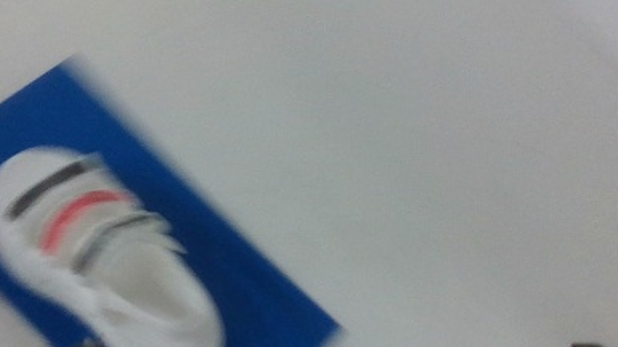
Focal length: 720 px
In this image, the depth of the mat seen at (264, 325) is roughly 36.6 centimetres.
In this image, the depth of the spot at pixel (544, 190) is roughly 45.9 centimetres.
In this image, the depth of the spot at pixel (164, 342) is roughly 32.9 centimetres.
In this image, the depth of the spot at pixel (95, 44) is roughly 41.0 centimetres.
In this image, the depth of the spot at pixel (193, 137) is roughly 40.7 centimetres.
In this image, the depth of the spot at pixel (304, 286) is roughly 38.5 centimetres.
